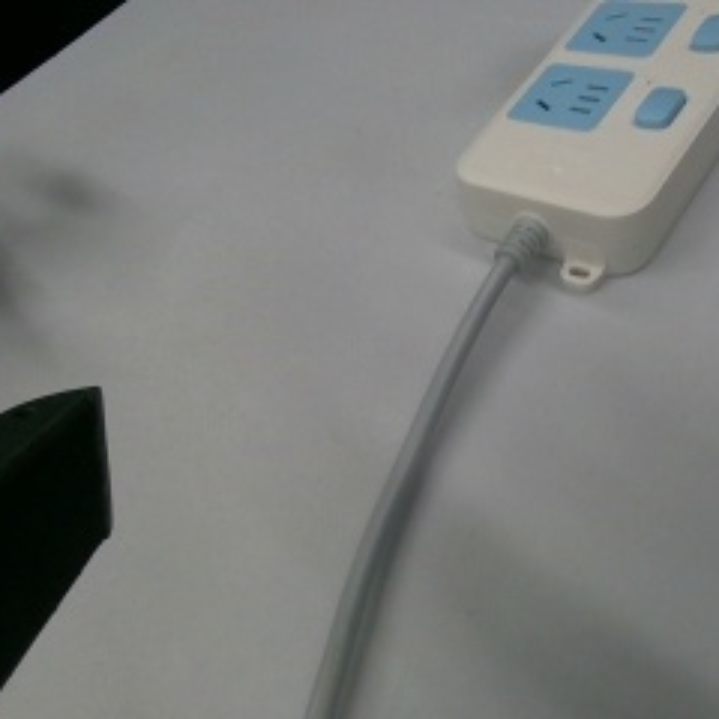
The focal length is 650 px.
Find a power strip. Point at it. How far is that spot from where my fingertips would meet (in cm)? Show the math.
Where the fingertips would meet: at (404, 397), depth: about 11.2 cm
Power strip: at (594, 154), depth: about 21.3 cm
Forward = object depth - fingertip depth = 21.3 - 11.2 = 10.1 cm
Right of the fingertips: about 7.1 cm
Down from the fingertips: about -7.4 cm
Total distance = sqrt(forward^2 + right^2 + down^2) = sqrt(10.1^2 + 7.1^2 + (-7.4)^2) = 14.4 cm
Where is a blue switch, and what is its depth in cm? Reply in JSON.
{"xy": [717, 31], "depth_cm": 22.5}
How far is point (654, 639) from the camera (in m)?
0.154
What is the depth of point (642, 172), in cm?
20.2
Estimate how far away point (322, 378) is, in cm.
23.5
